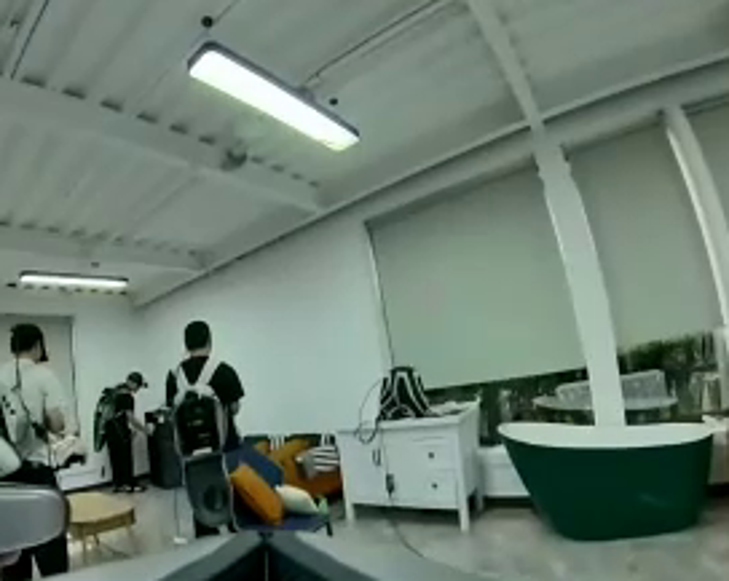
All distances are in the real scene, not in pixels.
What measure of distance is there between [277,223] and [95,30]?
252.4cm

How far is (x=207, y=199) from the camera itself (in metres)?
3.33

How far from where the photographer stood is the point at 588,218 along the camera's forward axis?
2.84 metres

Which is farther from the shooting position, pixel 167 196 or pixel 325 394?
pixel 325 394

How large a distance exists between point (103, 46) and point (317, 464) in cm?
322.7

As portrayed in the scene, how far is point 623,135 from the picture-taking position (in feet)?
8.95

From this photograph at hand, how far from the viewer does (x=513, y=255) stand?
3.12m

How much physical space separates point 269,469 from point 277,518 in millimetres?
278

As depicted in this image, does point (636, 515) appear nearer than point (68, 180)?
Yes

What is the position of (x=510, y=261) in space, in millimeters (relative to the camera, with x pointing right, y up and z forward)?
(1116, 231, 3120)

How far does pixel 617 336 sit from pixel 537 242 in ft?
2.86

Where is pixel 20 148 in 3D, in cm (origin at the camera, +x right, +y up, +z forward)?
(-210.6, 97.2, 192.9)

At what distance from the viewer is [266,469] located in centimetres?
202.6

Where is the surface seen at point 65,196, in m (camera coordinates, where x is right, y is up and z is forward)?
(-2.283, 0.797, 2.596)

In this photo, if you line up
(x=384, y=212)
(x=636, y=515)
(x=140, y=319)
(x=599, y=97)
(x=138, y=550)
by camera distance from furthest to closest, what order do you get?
(x=140, y=319) → (x=384, y=212) → (x=599, y=97) → (x=138, y=550) → (x=636, y=515)

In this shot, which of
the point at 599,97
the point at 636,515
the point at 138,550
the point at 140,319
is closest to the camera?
the point at 636,515

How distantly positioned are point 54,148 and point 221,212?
1684 millimetres

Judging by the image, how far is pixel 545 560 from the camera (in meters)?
1.87

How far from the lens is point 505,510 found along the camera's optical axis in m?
2.69

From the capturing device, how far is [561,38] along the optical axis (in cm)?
224.8

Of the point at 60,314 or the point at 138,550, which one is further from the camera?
the point at 60,314

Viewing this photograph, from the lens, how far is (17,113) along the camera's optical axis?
146.1 cm

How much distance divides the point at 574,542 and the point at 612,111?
2777mm
